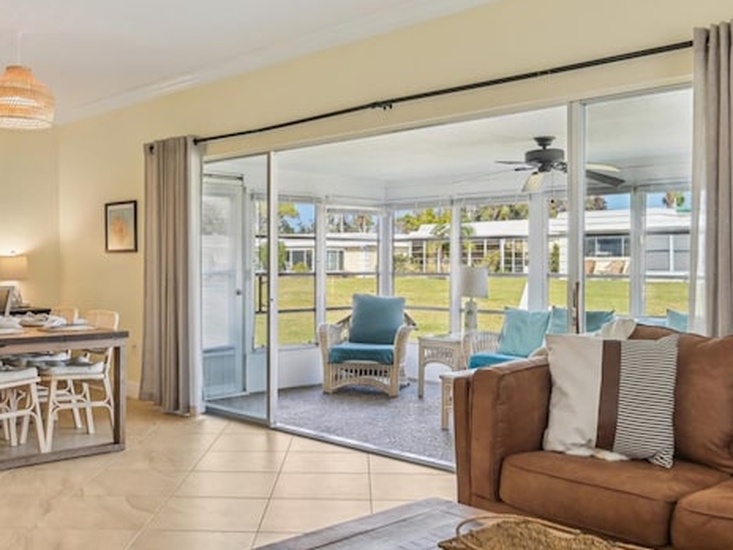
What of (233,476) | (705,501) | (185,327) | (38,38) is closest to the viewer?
(705,501)

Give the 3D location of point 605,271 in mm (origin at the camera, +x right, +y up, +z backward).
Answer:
(1184, 19, -3832)

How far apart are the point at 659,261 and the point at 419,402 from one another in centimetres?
346

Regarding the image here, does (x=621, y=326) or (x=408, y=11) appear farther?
(x=408, y=11)

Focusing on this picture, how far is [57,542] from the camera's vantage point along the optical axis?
10.3 ft

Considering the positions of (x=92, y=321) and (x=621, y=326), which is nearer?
(x=621, y=326)

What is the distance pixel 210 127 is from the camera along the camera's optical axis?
584 centimetres

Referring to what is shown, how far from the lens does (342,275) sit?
831 centimetres

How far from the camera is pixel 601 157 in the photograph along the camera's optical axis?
387cm

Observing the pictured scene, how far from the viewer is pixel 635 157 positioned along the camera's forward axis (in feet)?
12.4

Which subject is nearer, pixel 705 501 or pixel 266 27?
pixel 705 501

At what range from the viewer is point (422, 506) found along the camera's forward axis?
87.2 inches

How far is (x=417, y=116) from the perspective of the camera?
4.44 m

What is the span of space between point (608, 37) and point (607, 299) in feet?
4.14

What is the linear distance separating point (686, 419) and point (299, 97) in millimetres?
3316

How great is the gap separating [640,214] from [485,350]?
11.0ft

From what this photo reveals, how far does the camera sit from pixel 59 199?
754cm

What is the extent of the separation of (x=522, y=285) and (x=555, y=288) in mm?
2241

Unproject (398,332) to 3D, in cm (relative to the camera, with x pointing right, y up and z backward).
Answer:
(31, -55, -728)

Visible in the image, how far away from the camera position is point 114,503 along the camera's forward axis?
12.1 ft

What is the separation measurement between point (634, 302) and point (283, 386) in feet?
14.2

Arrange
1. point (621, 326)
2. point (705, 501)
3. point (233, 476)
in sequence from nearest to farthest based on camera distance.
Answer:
point (705, 501) < point (621, 326) < point (233, 476)

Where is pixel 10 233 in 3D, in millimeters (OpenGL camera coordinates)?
(-3499, 412, -7276)
